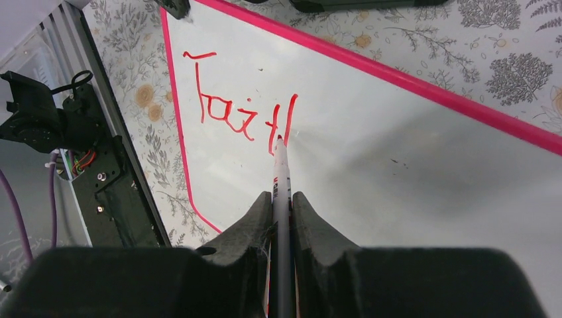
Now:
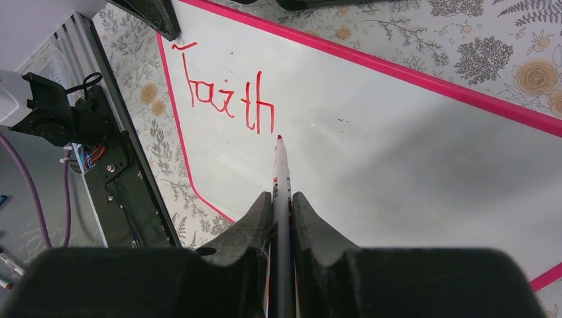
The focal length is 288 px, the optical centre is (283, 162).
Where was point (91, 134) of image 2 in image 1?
[80, 138]
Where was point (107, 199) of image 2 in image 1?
[97, 210]
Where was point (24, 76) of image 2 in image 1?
[2, 75]
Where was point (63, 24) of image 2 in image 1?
[50, 14]
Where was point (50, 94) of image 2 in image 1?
[33, 95]
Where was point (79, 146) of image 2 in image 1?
[66, 151]
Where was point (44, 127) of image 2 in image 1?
[27, 132]
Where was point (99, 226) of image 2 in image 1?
[87, 239]
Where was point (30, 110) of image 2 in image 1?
[10, 114]
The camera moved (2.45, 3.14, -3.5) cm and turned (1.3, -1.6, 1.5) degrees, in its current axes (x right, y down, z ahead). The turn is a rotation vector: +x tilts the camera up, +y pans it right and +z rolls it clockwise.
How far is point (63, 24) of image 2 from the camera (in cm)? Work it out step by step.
In image 1: (50, 14)
Lens distortion: small
With the camera's turn undone = (50, 14) rotated by (-1.3, 1.6, -1.5) degrees = (62, 31)
Parallax in y = 31 − 24 = 7 px, too small to triangulate
Depth by eye ≈ 64.5 cm
